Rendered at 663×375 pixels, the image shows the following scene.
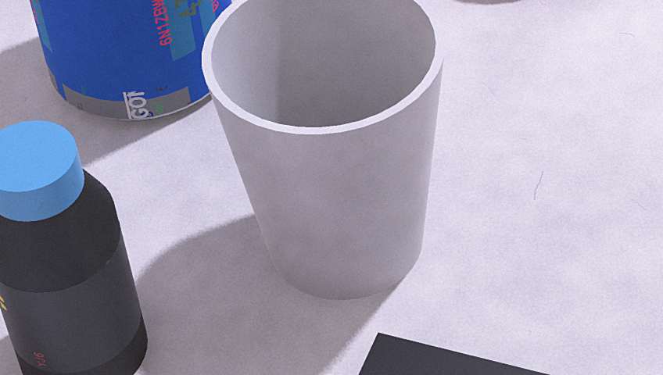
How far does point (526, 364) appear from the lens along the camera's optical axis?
1.975ft

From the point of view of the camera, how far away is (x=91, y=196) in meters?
0.566

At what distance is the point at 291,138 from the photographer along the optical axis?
0.557m

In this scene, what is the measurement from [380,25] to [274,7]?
3.6 cm

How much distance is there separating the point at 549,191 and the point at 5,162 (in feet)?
0.661

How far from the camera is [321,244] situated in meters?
0.601

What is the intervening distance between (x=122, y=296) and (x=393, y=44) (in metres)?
0.122

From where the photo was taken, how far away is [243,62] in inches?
23.92

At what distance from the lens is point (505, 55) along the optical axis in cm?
70.4

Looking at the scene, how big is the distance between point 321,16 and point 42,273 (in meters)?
0.130

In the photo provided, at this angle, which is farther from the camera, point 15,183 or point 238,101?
point 238,101

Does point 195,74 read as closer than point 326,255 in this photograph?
No

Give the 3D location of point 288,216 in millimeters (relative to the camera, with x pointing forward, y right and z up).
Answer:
(594, -14, -9)

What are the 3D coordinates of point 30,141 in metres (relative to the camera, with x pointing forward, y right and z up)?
(0.559, -0.091, 0.014)

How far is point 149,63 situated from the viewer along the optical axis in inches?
26.44

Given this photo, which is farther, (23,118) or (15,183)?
(23,118)

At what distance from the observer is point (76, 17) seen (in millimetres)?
657
